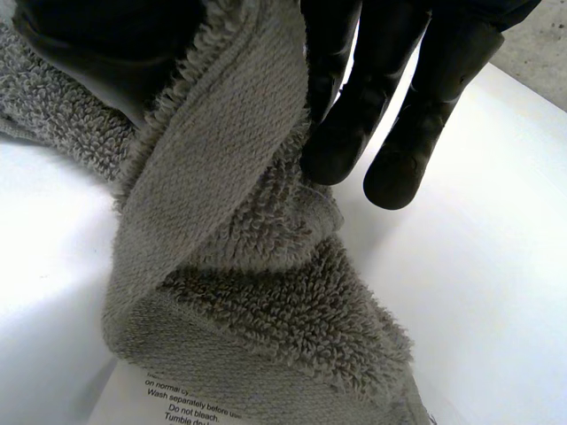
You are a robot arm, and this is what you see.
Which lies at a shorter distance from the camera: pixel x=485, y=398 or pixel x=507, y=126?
Pixel x=485, y=398.
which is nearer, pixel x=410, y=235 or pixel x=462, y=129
Pixel x=410, y=235.
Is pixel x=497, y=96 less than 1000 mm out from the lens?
Yep.
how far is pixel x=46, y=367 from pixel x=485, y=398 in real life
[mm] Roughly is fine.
155 mm.
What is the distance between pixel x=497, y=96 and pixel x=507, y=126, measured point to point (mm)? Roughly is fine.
83 mm.
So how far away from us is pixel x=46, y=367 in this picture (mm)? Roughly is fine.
102 mm.
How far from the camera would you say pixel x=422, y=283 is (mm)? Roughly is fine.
165 mm.
